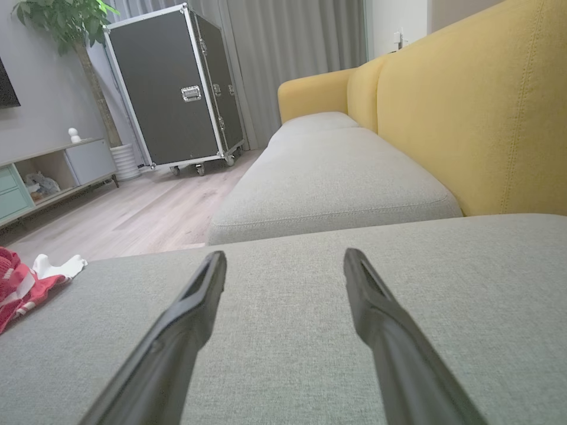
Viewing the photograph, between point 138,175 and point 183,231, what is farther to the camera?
point 138,175

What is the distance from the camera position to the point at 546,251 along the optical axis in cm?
30.6

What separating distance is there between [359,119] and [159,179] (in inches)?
78.76

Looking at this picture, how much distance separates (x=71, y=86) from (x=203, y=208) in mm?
2241

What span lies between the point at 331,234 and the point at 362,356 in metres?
0.24

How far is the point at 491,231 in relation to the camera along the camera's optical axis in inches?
14.40

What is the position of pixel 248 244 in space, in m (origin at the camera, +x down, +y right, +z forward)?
(0.050, -0.054, 0.445)

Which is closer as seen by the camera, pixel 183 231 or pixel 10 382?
pixel 10 382

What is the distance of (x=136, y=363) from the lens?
64 millimetres

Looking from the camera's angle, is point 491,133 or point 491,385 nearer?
point 491,385

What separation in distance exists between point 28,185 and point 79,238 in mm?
939

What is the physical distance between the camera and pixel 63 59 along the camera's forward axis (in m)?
2.83

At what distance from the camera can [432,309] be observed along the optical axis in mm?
245

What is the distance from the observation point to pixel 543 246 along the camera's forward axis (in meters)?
0.32

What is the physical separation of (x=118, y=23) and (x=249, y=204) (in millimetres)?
2512

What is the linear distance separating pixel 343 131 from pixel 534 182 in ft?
3.37

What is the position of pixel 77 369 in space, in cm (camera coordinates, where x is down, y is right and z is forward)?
(13.9, -18.2, 24.0)

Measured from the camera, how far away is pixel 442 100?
70.5cm

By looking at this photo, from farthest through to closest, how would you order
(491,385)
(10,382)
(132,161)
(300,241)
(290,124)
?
1. (132,161)
2. (290,124)
3. (300,241)
4. (10,382)
5. (491,385)

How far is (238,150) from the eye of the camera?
341.7cm

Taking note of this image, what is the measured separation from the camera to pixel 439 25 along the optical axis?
143.5cm

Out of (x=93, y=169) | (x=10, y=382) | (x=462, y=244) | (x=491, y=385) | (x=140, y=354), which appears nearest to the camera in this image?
(x=140, y=354)

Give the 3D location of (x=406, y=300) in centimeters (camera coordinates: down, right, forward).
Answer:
(8.0, 11.2, 25.9)
